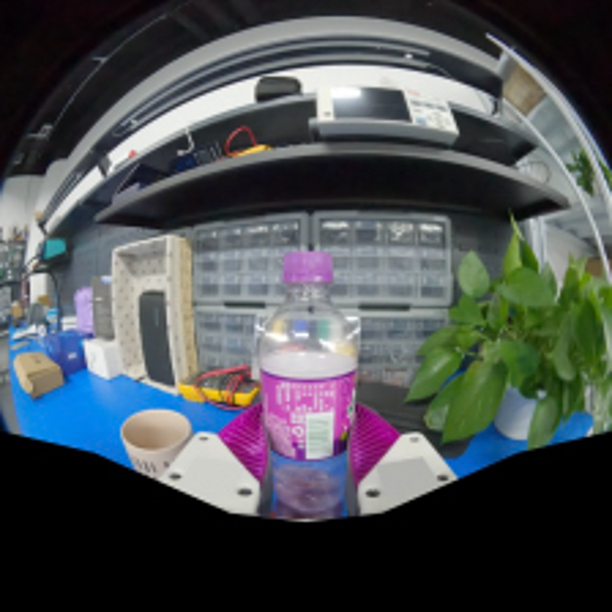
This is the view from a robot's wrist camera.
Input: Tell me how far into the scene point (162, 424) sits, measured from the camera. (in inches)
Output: 9.3 in
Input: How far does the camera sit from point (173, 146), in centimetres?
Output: 48.4 cm
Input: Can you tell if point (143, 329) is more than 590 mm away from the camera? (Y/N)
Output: N
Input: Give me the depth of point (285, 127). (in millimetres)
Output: 489 mm
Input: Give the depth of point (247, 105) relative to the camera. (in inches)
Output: 15.5 in
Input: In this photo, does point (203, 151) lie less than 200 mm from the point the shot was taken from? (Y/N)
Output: N
